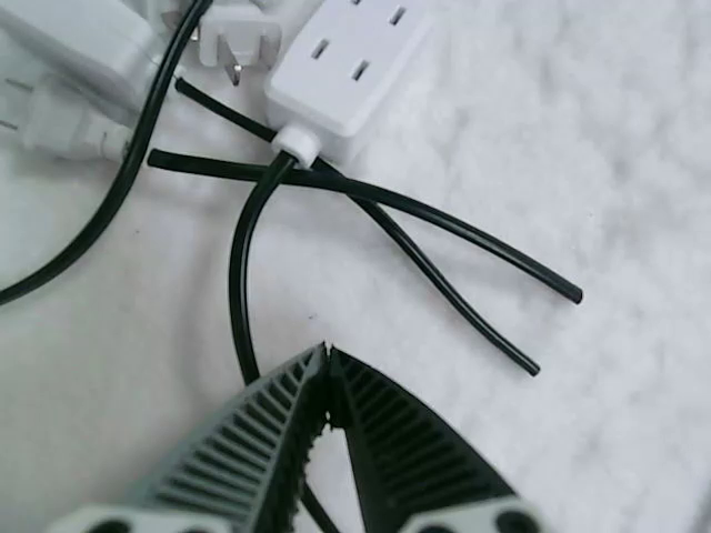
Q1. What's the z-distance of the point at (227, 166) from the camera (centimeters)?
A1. 13.7 cm.

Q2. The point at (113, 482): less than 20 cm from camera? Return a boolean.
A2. True

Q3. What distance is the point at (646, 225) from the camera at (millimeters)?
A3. 146 mm.

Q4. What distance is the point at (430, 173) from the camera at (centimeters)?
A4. 15.1 cm.

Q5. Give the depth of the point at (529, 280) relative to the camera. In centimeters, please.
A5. 14.4 cm.

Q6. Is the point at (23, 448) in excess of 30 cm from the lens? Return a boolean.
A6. False

